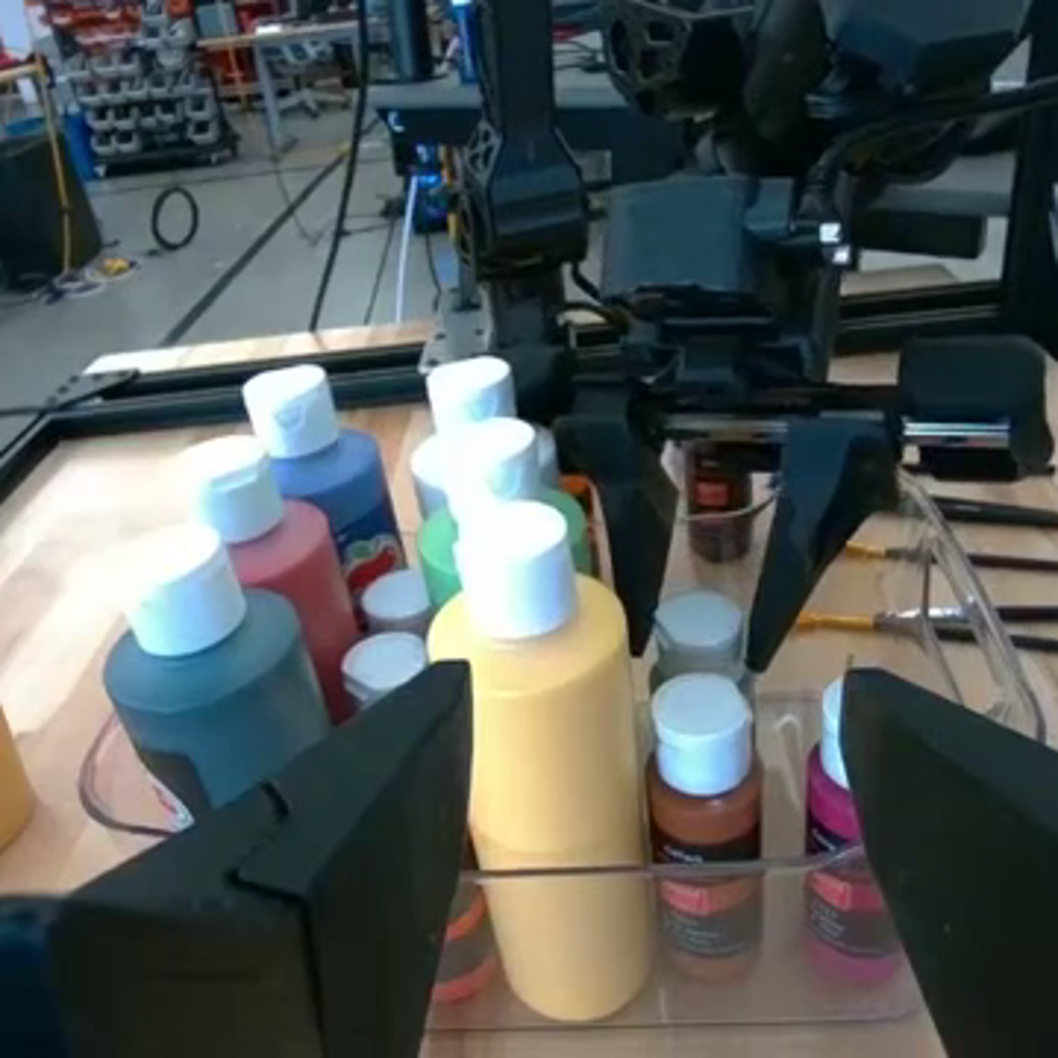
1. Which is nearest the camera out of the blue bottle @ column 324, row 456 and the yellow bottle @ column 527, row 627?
In this photo, of the blue bottle @ column 324, row 456 and the yellow bottle @ column 527, row 627, the one closer to the camera is the yellow bottle.
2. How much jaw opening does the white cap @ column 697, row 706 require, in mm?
The width across the white cap @ column 697, row 706 works out to 25 millimeters.
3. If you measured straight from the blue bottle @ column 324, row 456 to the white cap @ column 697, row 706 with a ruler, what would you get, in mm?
The segment joining the blue bottle @ column 324, row 456 and the white cap @ column 697, row 706 has a length of 149 millimeters.
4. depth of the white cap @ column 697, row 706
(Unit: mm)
From the lens, the white cap @ column 697, row 706 is about 257 millimeters away.
